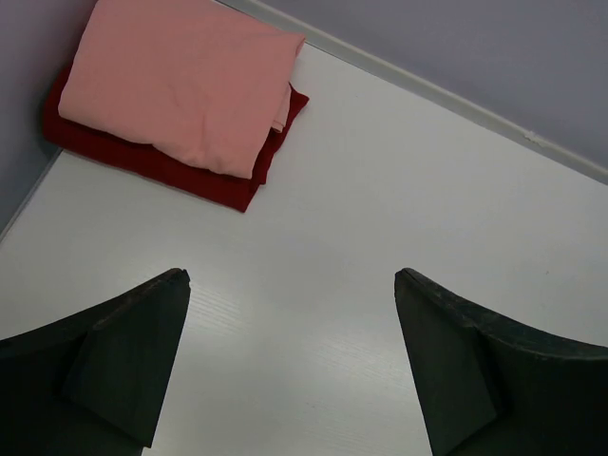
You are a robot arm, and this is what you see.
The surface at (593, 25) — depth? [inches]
About 17.0 inches.
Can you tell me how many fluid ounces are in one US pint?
One US pint is 16 US fluid ounces.
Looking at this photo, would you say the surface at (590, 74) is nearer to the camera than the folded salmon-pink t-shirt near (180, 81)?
no
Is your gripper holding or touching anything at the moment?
No, my gripper is open and isn't holding or touching anything.
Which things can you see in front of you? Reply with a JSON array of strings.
["folded salmon-pink cloth", "folded dark red cloth", "white surface", "grey border along the surface's edges", "two black gripper fingers"]
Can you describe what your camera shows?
A folded salmon-pink cloth lies on top of a folded dark red one in the corner of a white surface with grey borders, with two black gripper fingers at the bottom of the view.
